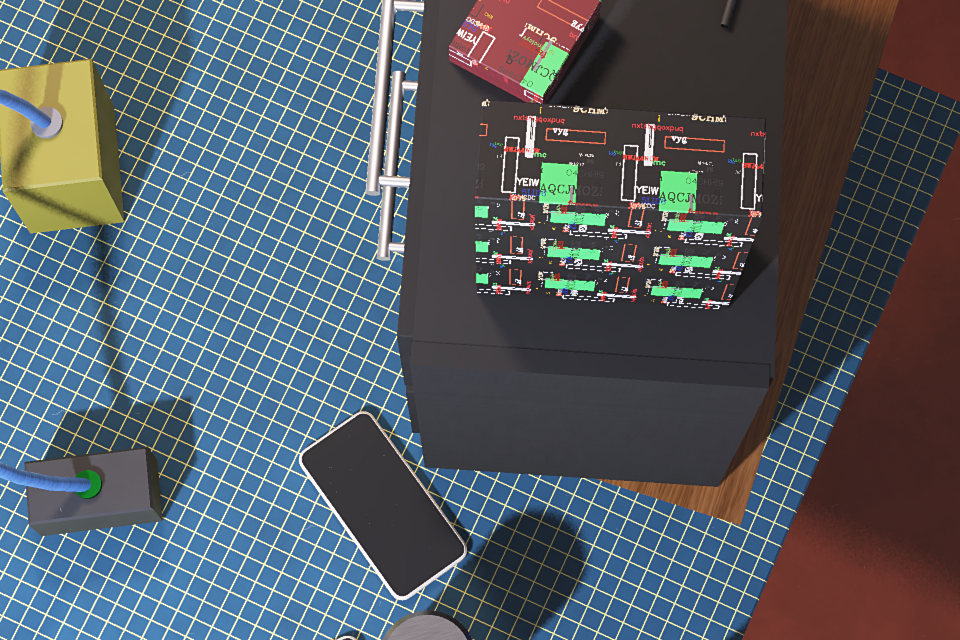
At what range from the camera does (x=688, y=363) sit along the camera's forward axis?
4.798ft

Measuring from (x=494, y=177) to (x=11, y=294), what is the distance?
67.7 centimetres

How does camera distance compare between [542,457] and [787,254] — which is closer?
[542,457]

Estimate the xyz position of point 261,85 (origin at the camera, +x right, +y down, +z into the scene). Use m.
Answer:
(-0.187, -0.201, 1.880)

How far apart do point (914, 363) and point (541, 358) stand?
1323 millimetres

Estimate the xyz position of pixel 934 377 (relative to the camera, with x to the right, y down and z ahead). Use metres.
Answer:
(0.556, 0.070, 2.687)

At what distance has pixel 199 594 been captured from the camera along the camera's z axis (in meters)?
1.764

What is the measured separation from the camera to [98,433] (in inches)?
70.83

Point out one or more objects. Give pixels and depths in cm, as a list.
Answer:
- phone [383, 505]: 177.4 cm

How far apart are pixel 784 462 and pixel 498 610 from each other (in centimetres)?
26.3

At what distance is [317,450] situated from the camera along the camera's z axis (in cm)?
178.6

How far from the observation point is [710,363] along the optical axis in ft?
4.797

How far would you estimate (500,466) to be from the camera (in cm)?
176.5

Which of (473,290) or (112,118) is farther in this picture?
(112,118)

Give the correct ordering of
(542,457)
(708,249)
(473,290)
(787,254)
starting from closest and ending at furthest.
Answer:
(708,249)
(473,290)
(542,457)
(787,254)

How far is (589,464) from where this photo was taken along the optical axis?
68.26 inches

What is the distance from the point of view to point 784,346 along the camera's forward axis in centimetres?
181.5

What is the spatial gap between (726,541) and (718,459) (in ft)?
0.382
